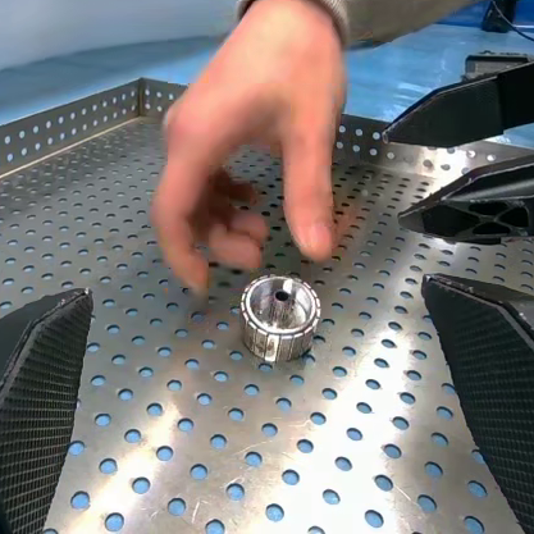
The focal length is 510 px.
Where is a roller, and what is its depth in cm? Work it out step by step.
Location: (279, 316)
Opposite edges: (276, 276), (287, 360)
Apparent size = √((287 − 276)² + (360 − 276)²) = 85 px
True size ≈ 4.1 cm
Distance = focal length × true size ÷ apparent size = 510 × 4.1 ÷ 85 = 24.6 cm
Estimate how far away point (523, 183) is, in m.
0.157
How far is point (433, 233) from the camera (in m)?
0.179
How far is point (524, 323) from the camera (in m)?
0.075
